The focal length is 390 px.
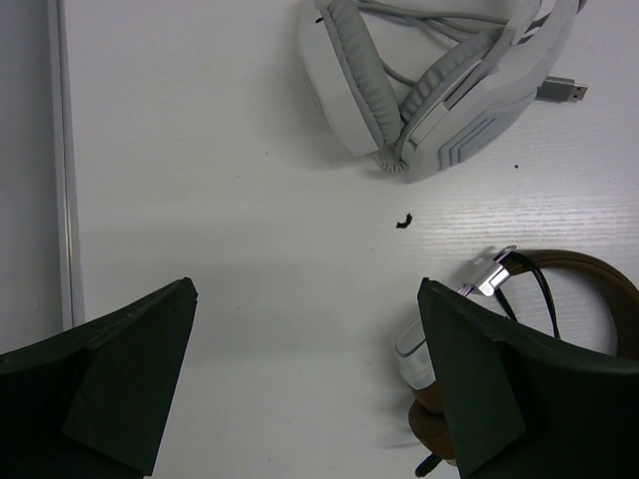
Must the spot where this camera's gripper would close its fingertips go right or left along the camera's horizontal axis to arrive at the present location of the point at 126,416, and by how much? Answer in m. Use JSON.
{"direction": "left", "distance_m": 0.043}

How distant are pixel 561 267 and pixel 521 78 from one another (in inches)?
6.44

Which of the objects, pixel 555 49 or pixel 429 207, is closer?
pixel 555 49

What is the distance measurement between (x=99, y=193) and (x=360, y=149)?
26.0cm

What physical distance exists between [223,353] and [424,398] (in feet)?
0.606

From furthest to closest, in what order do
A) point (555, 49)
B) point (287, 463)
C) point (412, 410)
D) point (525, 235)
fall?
point (287, 463), point (525, 235), point (412, 410), point (555, 49)

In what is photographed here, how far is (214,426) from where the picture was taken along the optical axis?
0.363 metres

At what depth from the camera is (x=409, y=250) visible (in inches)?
13.37

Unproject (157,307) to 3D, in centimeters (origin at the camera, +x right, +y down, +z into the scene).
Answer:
(-5.0, 2.0, 11.6)

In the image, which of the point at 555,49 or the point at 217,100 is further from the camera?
the point at 217,100

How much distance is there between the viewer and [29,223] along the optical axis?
0.416 m

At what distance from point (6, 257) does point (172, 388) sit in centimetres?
38.5

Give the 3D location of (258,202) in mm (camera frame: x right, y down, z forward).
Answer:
(-59, -34, 354)

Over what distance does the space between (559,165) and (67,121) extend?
0.454 m

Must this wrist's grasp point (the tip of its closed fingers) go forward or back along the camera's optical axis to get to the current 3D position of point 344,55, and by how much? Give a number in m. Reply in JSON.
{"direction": "forward", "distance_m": 0.092}

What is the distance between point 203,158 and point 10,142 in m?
0.220

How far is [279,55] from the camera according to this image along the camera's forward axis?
350 mm

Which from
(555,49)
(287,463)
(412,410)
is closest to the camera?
(555,49)

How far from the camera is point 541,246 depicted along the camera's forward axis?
1.071ft

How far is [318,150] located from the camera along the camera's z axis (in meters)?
0.347

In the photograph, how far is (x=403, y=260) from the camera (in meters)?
0.340

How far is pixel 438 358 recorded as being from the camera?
0.125 meters

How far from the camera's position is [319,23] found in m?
0.251

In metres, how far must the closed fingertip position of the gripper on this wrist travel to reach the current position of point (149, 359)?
0.060

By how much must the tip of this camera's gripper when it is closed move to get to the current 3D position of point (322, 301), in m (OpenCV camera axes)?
(0.006, 0.037, 0.200)

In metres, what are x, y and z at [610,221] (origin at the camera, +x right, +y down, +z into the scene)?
(0.237, -0.016, 0.320)
